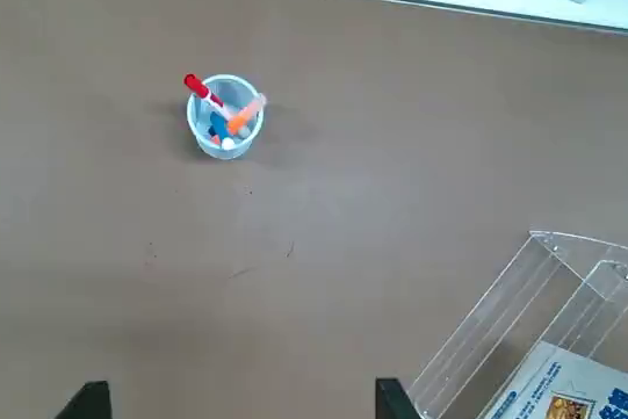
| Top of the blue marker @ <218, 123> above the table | 12 cm |
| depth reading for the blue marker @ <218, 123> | 57 cm |
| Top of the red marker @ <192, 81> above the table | 12 cm |
